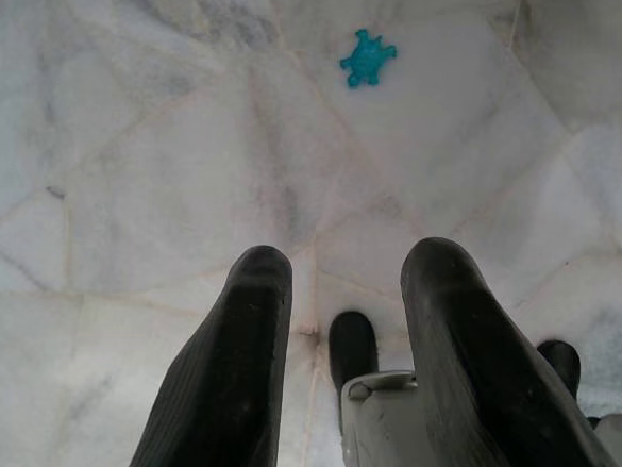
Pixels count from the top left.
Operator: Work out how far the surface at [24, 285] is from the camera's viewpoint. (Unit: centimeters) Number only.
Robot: 65.9
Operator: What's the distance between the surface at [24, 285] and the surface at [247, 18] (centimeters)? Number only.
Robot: 54.1
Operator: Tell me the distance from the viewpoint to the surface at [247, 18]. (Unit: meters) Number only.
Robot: 0.676
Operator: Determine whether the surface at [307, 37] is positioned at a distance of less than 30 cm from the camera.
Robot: no
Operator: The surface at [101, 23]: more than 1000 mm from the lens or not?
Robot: no
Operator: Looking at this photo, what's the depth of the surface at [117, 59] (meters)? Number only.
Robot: 0.680
